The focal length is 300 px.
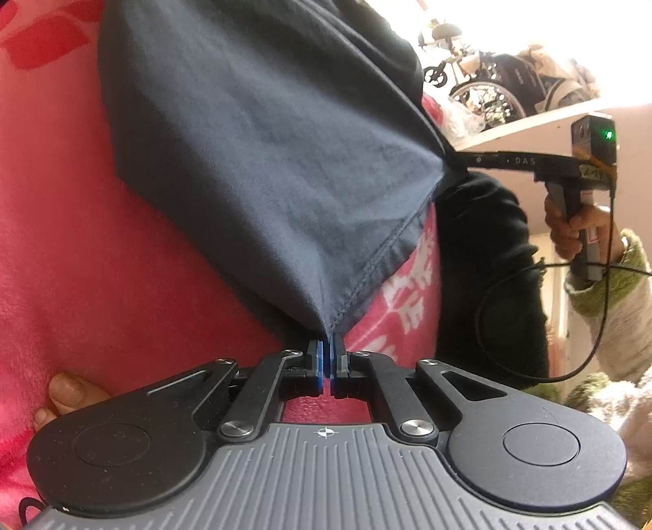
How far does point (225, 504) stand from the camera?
1.42 inches

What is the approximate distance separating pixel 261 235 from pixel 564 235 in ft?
1.067

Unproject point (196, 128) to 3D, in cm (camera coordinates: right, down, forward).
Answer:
(-4.9, -4.9, 9.2)

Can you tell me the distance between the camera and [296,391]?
3.68 inches

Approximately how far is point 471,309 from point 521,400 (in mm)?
250

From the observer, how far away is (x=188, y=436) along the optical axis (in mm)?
51

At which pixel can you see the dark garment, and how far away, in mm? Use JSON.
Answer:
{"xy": [265, 143], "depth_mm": 117}

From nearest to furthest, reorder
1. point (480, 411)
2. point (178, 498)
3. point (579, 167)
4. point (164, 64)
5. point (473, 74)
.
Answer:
point (178, 498) → point (480, 411) → point (164, 64) → point (579, 167) → point (473, 74)

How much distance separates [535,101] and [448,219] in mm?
1482

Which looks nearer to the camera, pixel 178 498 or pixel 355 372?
pixel 178 498

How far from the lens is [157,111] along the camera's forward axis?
82 mm

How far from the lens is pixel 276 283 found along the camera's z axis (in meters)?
0.117

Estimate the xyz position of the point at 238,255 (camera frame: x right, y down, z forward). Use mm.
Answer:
(-35, -4, 110)

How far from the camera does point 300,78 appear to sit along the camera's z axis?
13.4 centimetres

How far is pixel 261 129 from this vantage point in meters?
0.116

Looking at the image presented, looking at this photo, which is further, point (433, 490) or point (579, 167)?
point (579, 167)

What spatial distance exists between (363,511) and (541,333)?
0.338 m

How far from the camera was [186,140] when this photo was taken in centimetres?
8.9
